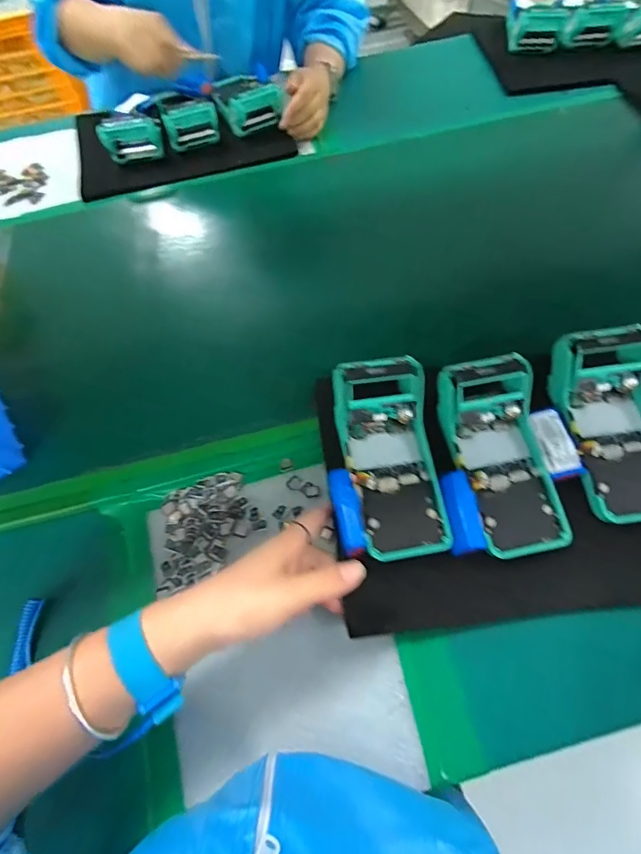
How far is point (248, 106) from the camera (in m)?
0.662
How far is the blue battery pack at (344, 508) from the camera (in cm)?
35.7
